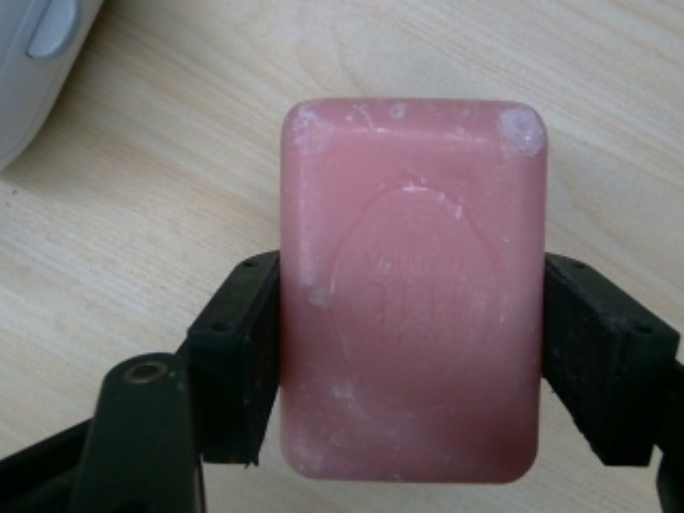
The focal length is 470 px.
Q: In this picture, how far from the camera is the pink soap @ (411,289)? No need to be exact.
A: About 3 inches.
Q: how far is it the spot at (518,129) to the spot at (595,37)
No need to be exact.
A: About 4 inches.
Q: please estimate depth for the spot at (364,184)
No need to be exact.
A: About 3 inches.
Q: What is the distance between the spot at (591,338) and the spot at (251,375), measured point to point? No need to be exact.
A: About 2 inches.
